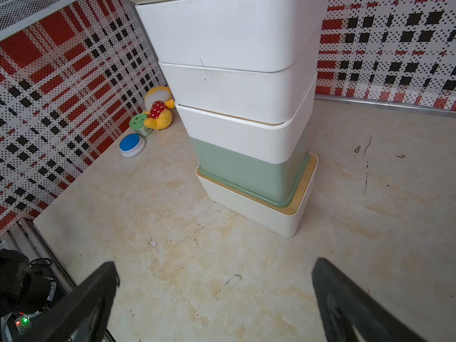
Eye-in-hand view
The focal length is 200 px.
> Distance from the jaw tips to the bottom box at pixel <256, 214> along the approach axis?
240 millimetres
> quick check: the bottom box at pixel <256, 214> left or right of the tool tip
Right
> Does the mint box at pixel <247, 173> appear on the left or right relative to the tool tip?
Right
> Tell me the distance from the camera to the mint box at pixel <247, 173>.
320 millimetres
